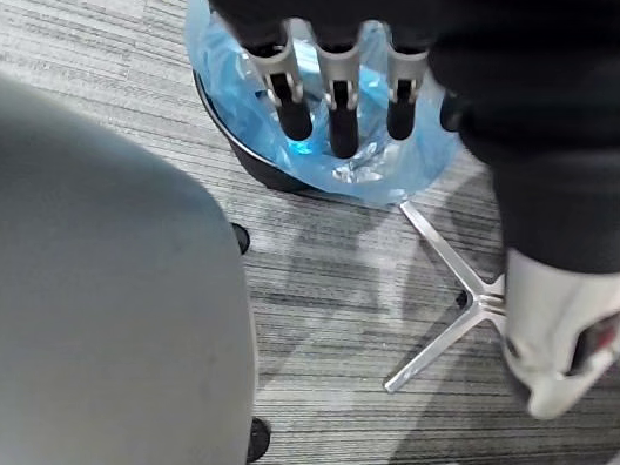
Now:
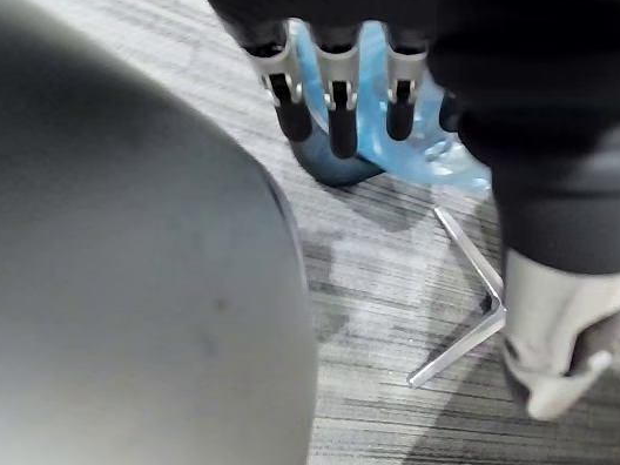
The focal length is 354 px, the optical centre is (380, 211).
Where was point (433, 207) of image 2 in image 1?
[399, 203]
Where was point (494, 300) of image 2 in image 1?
[468, 293]
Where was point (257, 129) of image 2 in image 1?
[199, 138]
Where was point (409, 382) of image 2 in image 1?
[385, 387]
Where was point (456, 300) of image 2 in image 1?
[430, 297]
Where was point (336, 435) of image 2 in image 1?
[311, 448]
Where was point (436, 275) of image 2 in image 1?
[406, 274]
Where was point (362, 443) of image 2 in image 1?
[339, 453]
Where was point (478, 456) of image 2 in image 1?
[465, 453]
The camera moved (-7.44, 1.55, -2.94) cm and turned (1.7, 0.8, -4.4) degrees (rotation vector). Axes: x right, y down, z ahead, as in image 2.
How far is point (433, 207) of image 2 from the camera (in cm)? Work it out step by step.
Match in image 1: (399, 203)
Lens distortion: small
With the camera's turn undone = (399, 203) rotated by (-1.7, -0.8, 4.4) degrees = (394, 215)
Shift in x = 394 − 433 = -39 px
Pixels from centre = 394 − 380 = 14 px
Depth = (focal length × move right − pixels from centre × move ahead) / shift = (354 × (-7.44) − 14 × (-2.94)) / (-39) = (-2633.76 − (-41.16)) / (-39) = -2592.6 / (-39) = 66.5 cm
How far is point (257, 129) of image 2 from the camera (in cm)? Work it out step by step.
Match in image 1: (199, 138)
Lens distortion: small
With the camera's turn undone = (199, 138) rotated by (-1.7, -0.8, 4.4) degrees = (200, 135)
Shift in x = 200 − 257 = -57 px
Pixels from centre = 200 − 380 = -180 px
Depth = (focal length × move right − pixels from centre × move ahead) / shift = (354 × (-7.44) − (-180) × (-2.94)) / (-57) = (-2633.76 − 529.2) / (-57) = -3162.96 / (-57) = 55.5 cm
